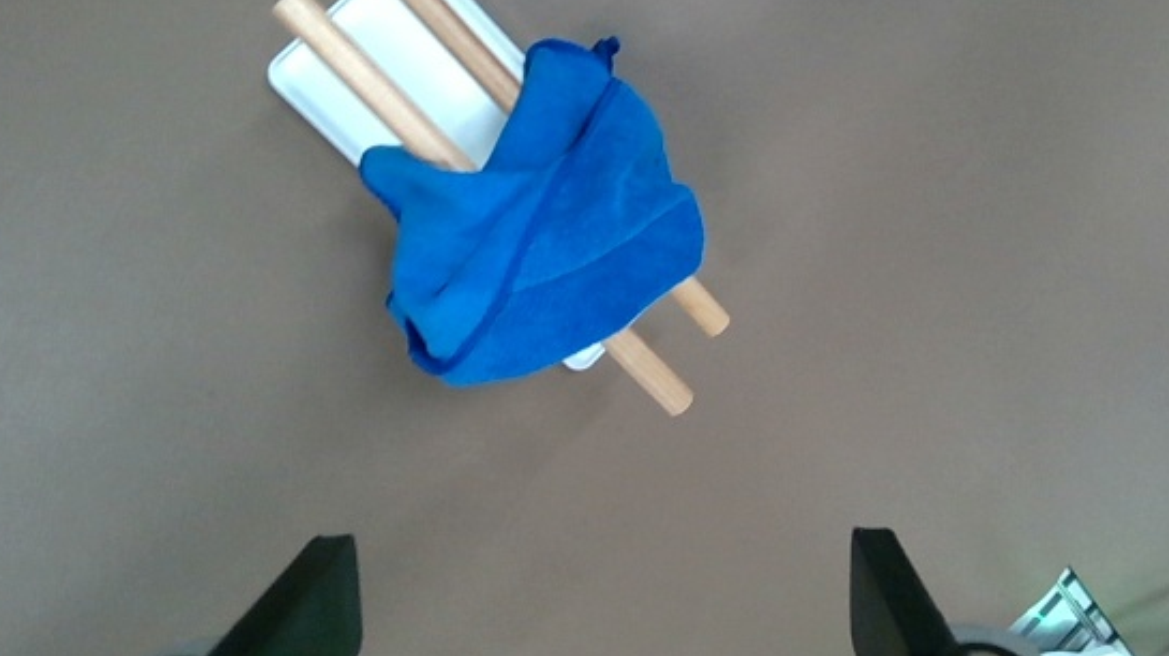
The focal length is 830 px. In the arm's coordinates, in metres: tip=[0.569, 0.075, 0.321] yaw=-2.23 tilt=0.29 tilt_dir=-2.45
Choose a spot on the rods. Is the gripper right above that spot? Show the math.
Rods: pixel (335, 48)
Where the gripper would land: (508, 323)
Gap right in the picture ≈ -0.059 m
Gap up in the picture ≈ 0.110 m
Picture right, in the arm's axes = (cos(yaw), sin(yaw)) = (cos(-2.23), sin(-2.23)) = (-0.612, -0.790)
Picture up, in the arm's axes = (-sin(yaw), cos(yaw)) = (0.790, -0.612)
Move = gap right × picture right + gap up × picture up = -0.059 × (-0.612, -0.790) + 0.110 × (0.790, -0.612) = (0.123, -0.021) m
Target = tip + move = (0.569, 0.075) + (0.123, -0.021) = (0.692, 0.054) m
Length of the move = √(0.123² + (-0.021)²) = 0.125 m
Lined up (within 0.02 m)? 0.125 ≥ 0.02, so no
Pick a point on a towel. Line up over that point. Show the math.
Towel: pixel (535, 234)
Where the gripper would land: (508, 323)
Gap right in the picture ≈ 0.012 m
Gap up in the picture ≈ 0.037 m
Picture right, in the arm's axes = (cos(yaw), sin(yaw)) = (cos(-2.23), sin(-2.23)) = (-0.612, -0.790)
Picture up, in the arm's axes = (-sin(yaw), cos(yaw)) = (0.790, -0.612)
Move = gap right × picture right + gap up × picture up = 0.012 × (-0.612, -0.790) + 0.037 × (0.790, -0.612) = (0.022, -0.032) m
Target = tip + move = (0.569, 0.075) + (0.022, -0.032) = (0.591, 0.043) m
Length of the move = √(0.022² + (-0.032)²) = 0.039 m
Lined up to begin with (within 0.02 m)? 0.039 ≥ 0.02, so no
